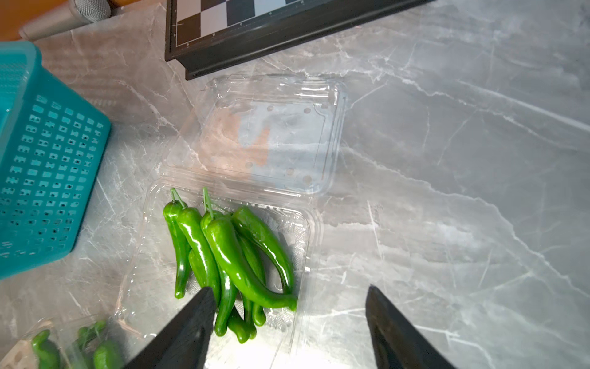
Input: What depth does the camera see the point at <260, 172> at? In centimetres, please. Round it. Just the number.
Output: 24
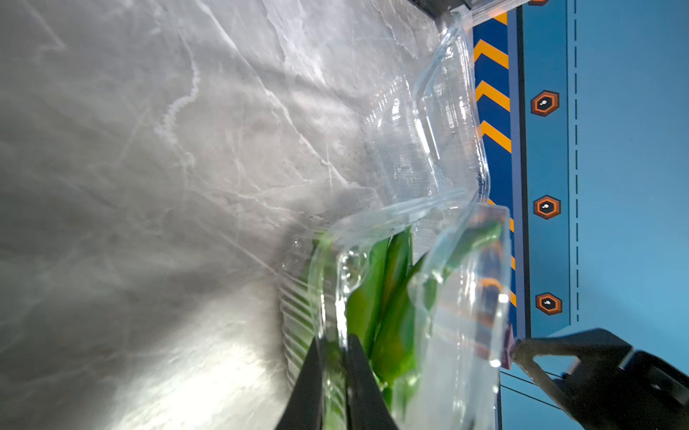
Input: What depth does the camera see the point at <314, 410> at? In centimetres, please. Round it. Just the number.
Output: 6
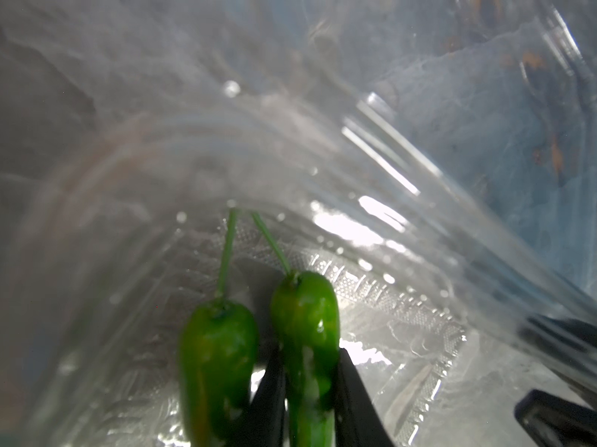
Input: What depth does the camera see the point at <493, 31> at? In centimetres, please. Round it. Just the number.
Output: 10
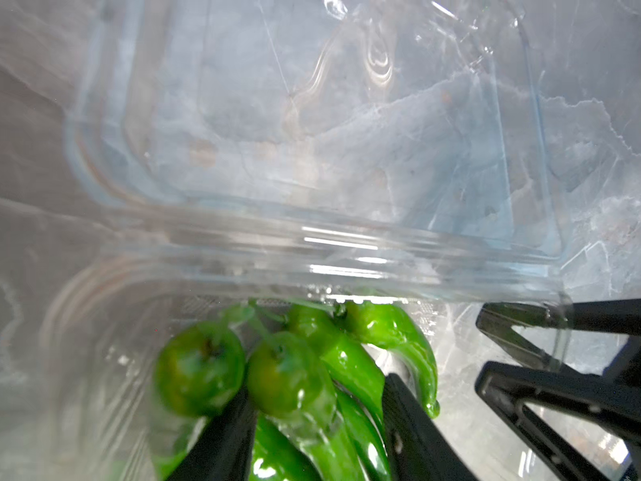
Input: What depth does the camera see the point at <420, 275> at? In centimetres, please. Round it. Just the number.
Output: 15
